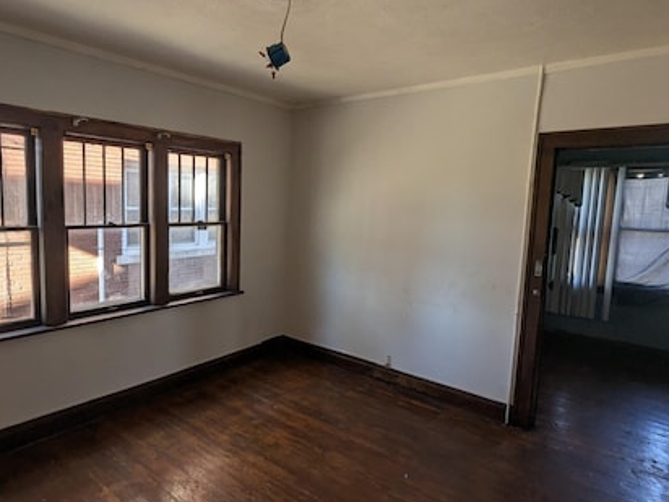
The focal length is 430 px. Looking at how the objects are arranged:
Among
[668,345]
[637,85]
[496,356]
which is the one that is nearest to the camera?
[637,85]

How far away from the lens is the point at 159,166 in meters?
3.26

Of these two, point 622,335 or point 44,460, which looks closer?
point 44,460

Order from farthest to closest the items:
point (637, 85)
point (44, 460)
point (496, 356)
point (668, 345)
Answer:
point (668, 345)
point (496, 356)
point (637, 85)
point (44, 460)

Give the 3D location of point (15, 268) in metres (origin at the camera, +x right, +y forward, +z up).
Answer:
(-2.09, 2.52, -0.12)

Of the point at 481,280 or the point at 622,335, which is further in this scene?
the point at 622,335

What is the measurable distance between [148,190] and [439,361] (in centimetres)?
282

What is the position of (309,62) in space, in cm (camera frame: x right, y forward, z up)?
(-20, 309, 136)

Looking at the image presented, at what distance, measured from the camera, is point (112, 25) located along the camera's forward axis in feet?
7.68

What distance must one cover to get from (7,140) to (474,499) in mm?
3517

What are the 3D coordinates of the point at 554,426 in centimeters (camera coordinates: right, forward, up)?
(163, 358, -133)

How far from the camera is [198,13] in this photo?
2.21m

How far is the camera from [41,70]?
2.48m

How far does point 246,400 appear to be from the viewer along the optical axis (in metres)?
3.49

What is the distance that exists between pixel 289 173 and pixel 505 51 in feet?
7.66

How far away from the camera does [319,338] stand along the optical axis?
4568 mm

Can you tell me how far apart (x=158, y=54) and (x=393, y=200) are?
229 centimetres

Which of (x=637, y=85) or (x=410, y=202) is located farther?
(x=410, y=202)

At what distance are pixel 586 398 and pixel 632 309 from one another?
223cm

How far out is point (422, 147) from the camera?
150 inches

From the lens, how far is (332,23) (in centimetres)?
239

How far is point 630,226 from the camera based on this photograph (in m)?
5.82

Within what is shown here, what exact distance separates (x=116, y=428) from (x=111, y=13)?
2.69 metres
